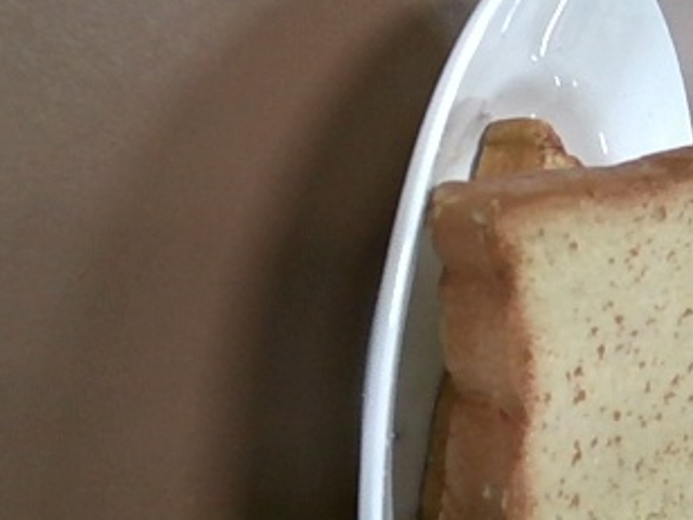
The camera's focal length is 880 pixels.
the spot at (x=383, y=5) range from camera ... 18.4 centimeters
spatial distance the spot at (x=392, y=52) to the spot at (x=363, y=93) ... 1.5 centimeters
the spot at (x=392, y=52) depth from viewpoint ... 18.7 centimeters
depth order the spot at (x=160, y=271) vs the spot at (x=338, y=237) - farther ... the spot at (x=338, y=237)
the spot at (x=545, y=503) depth from viewpoint ... 16.6 centimeters
sensor-to-spot at (x=363, y=93) distance ... 17.9 centimeters
depth reading for the spot at (x=316, y=460) ... 17.0 centimeters
